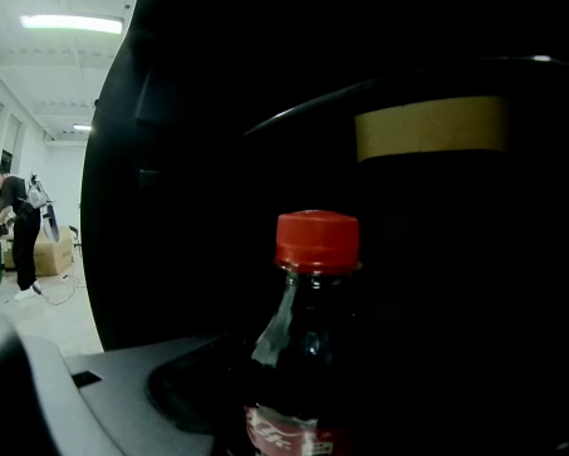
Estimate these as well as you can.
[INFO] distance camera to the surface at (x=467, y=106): 6.0 cm
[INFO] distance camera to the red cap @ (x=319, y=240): 8.1 cm
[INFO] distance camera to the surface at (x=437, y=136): 7.4 cm
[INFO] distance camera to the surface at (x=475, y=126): 6.1 cm
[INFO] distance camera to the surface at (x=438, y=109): 7.0 cm
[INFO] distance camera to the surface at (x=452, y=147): 7.1 cm
